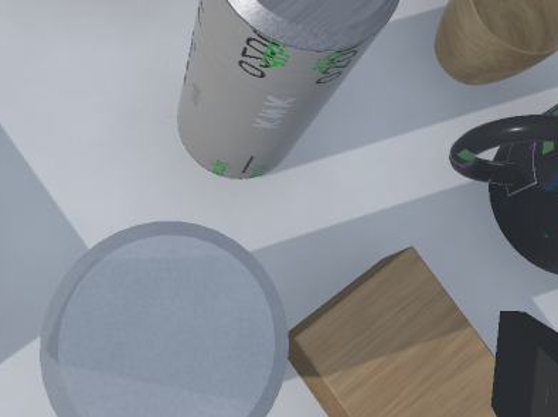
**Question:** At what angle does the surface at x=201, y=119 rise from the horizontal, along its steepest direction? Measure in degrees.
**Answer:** 90 degrees.

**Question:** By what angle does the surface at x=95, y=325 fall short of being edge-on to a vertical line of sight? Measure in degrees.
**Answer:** 90 degrees.

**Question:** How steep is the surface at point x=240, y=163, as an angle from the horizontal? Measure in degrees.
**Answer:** 90 degrees.

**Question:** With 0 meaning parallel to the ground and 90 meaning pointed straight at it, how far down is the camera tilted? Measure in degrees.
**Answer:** 72 degrees.

